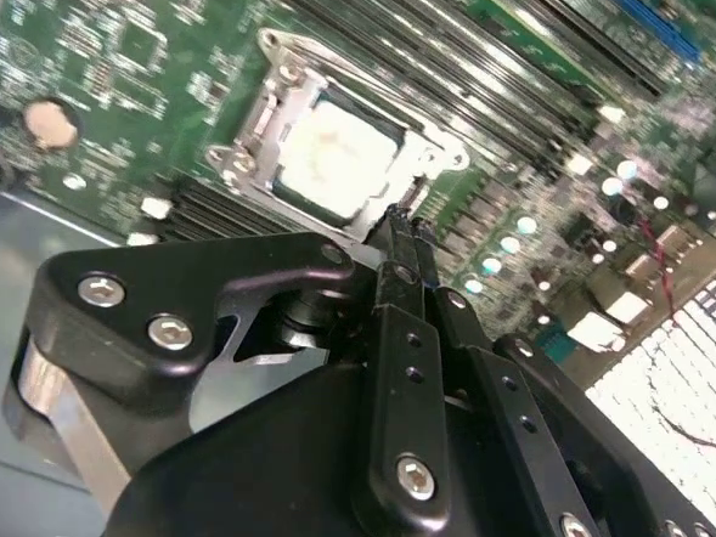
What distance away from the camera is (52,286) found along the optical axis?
0.218ft

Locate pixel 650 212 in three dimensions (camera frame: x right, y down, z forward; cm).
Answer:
(13.9, -2.7, 22.4)

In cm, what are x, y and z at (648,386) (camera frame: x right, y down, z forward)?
(13.0, 5.3, 21.1)

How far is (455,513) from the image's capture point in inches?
2.64

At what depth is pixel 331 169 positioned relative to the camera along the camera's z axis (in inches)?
8.38

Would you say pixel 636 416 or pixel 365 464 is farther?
pixel 636 416

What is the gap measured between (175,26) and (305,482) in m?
0.19

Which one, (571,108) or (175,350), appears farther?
(571,108)

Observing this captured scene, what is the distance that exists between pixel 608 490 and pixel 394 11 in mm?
174

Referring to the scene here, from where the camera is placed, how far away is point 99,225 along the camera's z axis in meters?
0.24

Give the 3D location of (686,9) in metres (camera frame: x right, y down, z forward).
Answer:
(0.111, -0.088, 0.159)

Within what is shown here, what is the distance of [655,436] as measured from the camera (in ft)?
0.65

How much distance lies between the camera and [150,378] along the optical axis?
6.5 cm

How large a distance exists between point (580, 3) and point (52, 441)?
0.709 feet

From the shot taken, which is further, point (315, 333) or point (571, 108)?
point (571, 108)

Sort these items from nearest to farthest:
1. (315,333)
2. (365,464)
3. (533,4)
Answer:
1. (365,464)
2. (315,333)
3. (533,4)

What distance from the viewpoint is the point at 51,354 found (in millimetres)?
68

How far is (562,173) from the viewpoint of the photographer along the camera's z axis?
0.20 metres

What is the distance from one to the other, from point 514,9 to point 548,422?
0.16 meters

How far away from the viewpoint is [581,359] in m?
0.25

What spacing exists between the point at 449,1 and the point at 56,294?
175 mm

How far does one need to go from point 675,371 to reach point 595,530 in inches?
6.79

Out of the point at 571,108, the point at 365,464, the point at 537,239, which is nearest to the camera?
the point at 365,464
